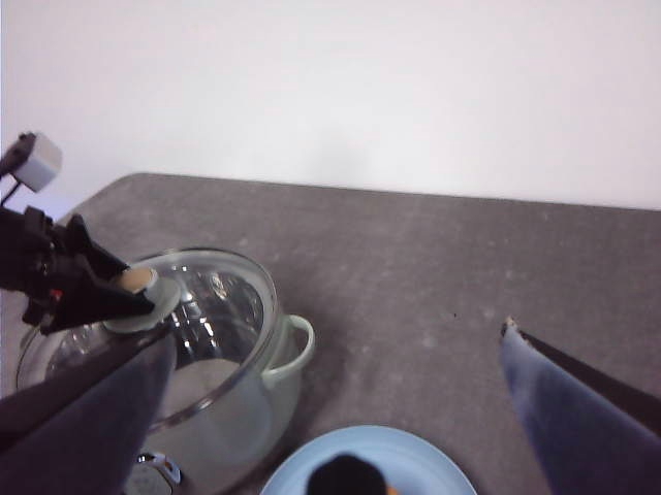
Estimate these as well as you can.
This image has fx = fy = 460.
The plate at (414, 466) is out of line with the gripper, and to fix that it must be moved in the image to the left.
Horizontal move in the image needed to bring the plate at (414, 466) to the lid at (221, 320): left.
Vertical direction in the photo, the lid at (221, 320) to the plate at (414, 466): down.
